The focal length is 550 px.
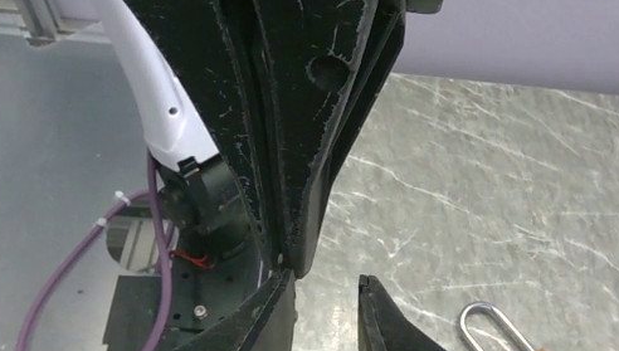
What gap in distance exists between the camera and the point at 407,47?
2.285ft

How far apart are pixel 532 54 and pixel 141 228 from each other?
51.4 cm

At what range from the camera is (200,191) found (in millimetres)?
405

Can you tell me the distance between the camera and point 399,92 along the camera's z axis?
0.67 m

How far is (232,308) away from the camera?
1.593 ft

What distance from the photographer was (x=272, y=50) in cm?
10.2

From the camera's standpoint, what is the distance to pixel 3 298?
0.49m

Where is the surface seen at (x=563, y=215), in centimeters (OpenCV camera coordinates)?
(27.4, 4.3, 57.3)

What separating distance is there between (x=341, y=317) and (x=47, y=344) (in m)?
0.25

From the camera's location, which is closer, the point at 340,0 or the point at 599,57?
the point at 340,0

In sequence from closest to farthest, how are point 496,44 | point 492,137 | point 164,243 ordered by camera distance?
point 164,243
point 492,137
point 496,44

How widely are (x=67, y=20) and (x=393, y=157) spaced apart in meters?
0.43

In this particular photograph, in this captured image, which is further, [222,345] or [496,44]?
[496,44]

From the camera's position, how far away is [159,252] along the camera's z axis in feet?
1.71

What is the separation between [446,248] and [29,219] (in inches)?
16.07

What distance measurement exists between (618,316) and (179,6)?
54.5 centimetres

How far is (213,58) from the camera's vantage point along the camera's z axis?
4.24 inches

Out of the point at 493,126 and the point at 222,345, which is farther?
the point at 493,126

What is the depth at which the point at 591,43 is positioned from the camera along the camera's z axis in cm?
67.1

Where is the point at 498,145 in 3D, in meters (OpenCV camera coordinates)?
(0.221, -0.035, 0.629)

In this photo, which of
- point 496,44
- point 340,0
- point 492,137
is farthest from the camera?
point 496,44

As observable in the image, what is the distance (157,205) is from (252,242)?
0.324 ft

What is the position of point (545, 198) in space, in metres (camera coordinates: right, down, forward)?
(0.260, 0.025, 0.586)
